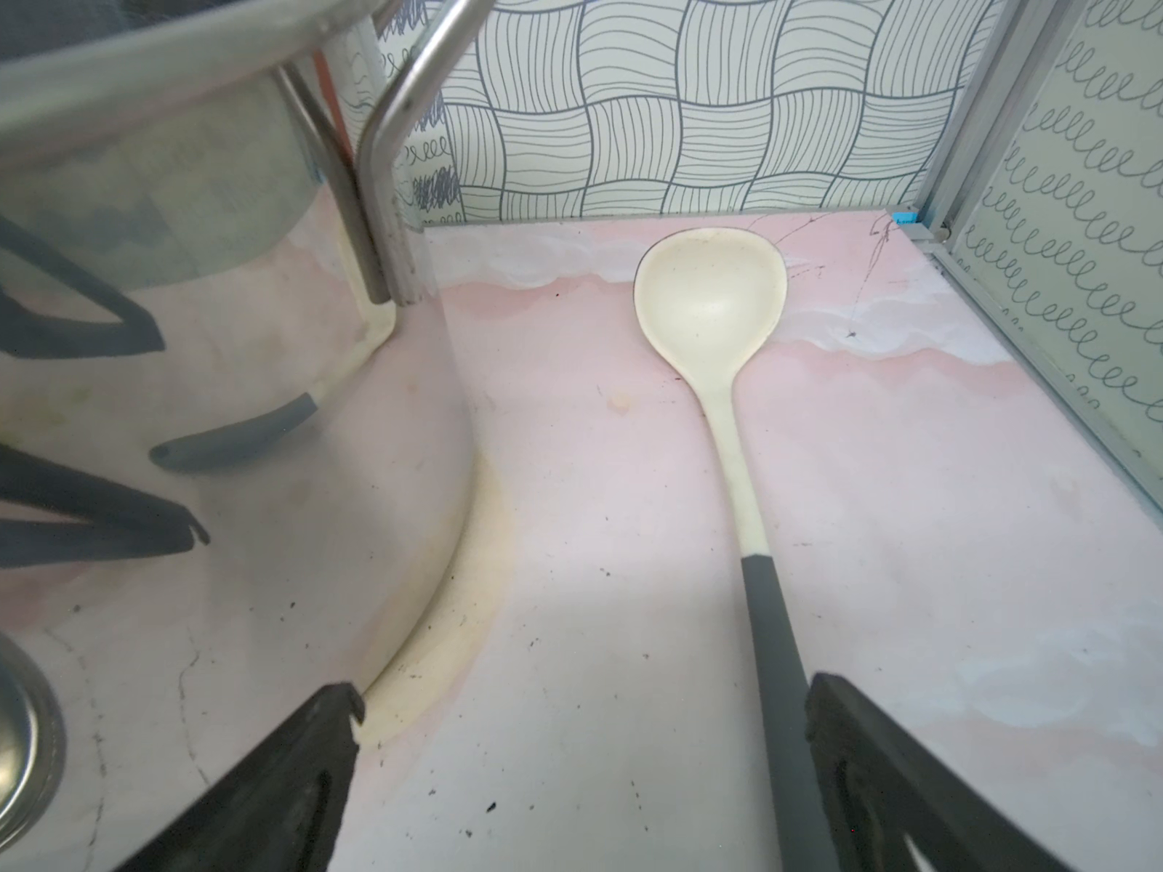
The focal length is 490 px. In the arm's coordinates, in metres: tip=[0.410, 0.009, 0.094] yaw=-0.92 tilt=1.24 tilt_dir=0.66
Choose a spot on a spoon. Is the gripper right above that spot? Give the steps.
Spoon: pixel (711, 277)
Spot straight below the gripper: (582, 790)
Gap right in the picture ≈ 0.069 m
Gap up in the picture ≈ 0.206 m
Picture right, in the arm's axes = (cos(yaw), sin(yaw)) = (cos(-0.92), sin(-0.92)) = (0.606, -0.796)
Picture up, in the arm's axes = (-sin(yaw), cos(yaw)) = (0.796, 0.606)
Move = gap right · picture right + gap up · picture up = 0.069 · (0.606, -0.796) + 0.206 · (0.796, 0.606) = (0.206, 0.070) m
Goal = tip + move = (0.410, 0.009) + (0.206, 0.070) = (0.616, 0.079) m
Length of the move = √(0.206² + 0.070²) = 0.218 m
Lined up (within 0.02 m)? 0.218 ≥ 0.02, so no
